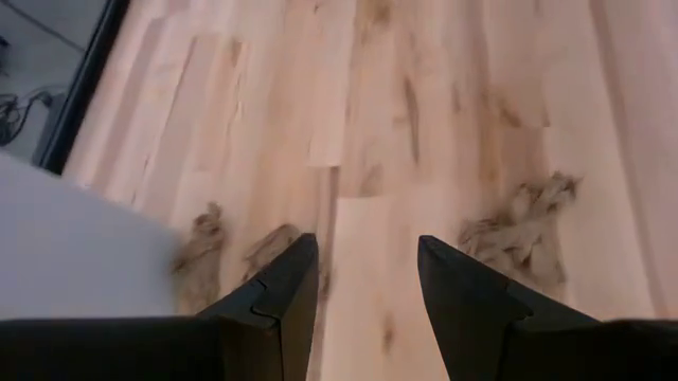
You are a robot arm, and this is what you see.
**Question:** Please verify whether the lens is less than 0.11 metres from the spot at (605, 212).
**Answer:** No.

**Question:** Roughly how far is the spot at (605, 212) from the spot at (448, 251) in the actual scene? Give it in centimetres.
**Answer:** Close to 22.3 centimetres.

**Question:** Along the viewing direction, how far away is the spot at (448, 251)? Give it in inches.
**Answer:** I'd say 3.6 inches.

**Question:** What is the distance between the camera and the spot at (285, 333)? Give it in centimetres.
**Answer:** Depth: 6.3 centimetres.

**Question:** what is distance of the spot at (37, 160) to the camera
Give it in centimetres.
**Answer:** About 42.2 centimetres.

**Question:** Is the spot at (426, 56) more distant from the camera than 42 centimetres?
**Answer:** No.

